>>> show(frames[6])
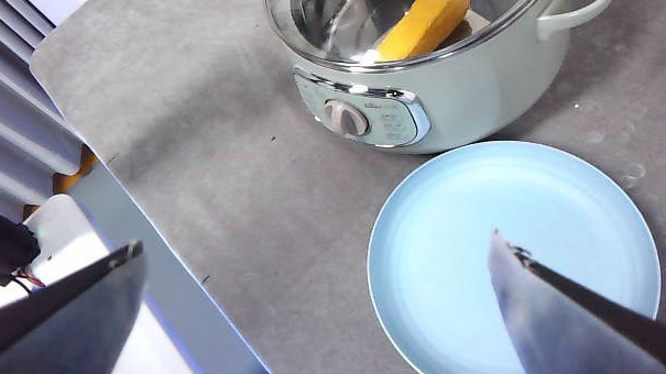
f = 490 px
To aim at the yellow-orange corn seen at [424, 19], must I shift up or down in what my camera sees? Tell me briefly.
Nudge it up.
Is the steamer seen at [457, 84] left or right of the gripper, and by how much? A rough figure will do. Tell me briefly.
That's 10 centimetres to the right.
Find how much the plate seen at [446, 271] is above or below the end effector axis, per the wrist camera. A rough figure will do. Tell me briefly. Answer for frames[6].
Looks like 15 centimetres down.
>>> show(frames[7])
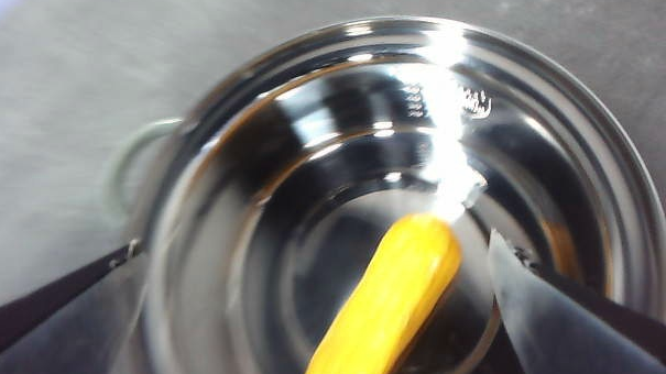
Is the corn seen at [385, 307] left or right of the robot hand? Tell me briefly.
Right, judging by the image.
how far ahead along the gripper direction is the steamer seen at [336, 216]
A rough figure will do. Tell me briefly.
Something like 18 centimetres.
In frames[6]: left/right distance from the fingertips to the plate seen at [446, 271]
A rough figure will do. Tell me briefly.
Maybe 10 centimetres to the right.
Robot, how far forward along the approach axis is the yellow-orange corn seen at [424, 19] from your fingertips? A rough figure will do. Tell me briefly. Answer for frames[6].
32 centimetres or so.
